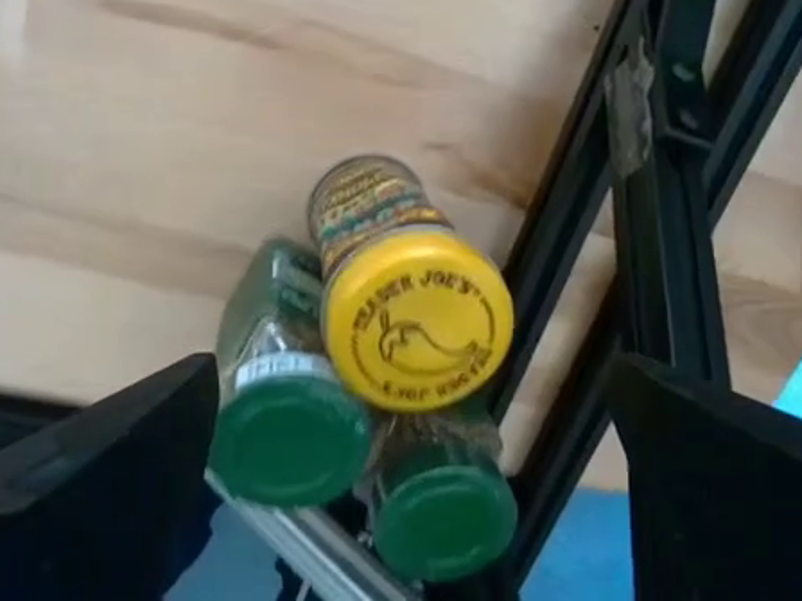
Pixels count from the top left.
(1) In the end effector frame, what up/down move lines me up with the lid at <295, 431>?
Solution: 3.9 cm down
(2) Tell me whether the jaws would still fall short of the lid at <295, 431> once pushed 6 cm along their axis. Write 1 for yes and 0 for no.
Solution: 0
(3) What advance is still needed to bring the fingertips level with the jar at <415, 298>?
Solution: 3.7 cm
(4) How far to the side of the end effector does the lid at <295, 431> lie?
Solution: 3.1 cm to the left
